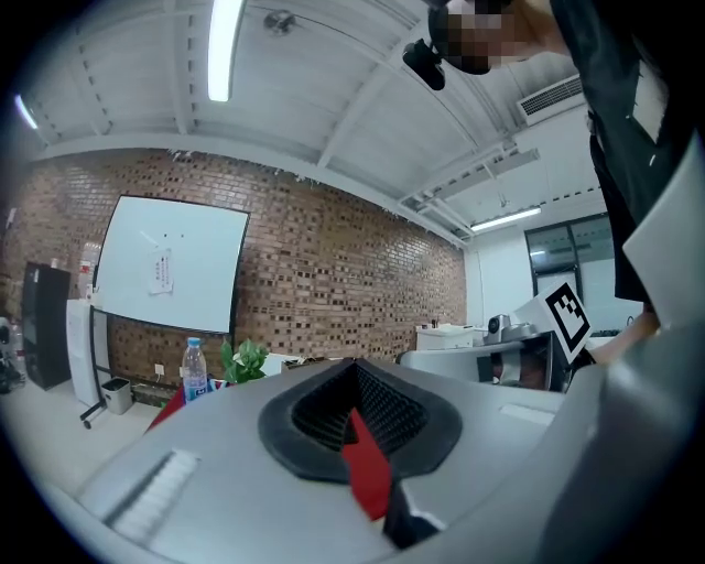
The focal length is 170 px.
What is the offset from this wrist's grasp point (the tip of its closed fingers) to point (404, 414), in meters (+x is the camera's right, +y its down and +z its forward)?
(0.016, 0.009, -0.047)

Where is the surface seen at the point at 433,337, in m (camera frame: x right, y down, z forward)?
(1.125, 0.797, 2.094)

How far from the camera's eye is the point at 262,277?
1.41 meters

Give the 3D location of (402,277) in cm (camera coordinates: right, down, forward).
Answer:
(71.8, -4.2, 229.6)

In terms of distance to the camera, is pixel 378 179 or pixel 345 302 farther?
pixel 378 179

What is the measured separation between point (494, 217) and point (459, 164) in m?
2.19

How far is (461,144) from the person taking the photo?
146.9cm

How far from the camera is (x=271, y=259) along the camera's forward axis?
146.8 cm

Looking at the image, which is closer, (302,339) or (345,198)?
(302,339)

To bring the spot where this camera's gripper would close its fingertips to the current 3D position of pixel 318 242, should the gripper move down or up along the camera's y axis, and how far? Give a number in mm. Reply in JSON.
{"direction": "up", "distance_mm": 450}

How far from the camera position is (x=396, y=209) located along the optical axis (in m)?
2.42

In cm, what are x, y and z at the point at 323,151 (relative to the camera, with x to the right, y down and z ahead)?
(-34.2, -154.4, 168.9)

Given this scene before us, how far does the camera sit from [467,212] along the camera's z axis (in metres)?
2.80

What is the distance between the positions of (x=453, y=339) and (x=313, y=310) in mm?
1938

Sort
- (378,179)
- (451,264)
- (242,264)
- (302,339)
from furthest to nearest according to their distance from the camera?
(451,264) > (378,179) > (302,339) > (242,264)

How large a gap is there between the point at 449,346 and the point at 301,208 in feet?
8.39

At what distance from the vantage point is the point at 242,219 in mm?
1103

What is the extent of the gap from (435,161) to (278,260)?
2.31 metres

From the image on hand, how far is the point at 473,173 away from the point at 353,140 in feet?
5.86

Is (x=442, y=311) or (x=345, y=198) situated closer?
(x=345, y=198)

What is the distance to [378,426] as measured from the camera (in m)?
0.07

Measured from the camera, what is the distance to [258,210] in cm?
144.4

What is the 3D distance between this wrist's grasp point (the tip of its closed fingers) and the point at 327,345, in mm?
1663

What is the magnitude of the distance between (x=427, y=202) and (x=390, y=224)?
0.69 m

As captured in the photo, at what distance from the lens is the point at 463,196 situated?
240.8 cm

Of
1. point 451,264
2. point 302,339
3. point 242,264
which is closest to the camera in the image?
point 242,264

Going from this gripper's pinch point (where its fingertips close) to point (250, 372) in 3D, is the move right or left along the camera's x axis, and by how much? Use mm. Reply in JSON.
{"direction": "left", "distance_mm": 340}
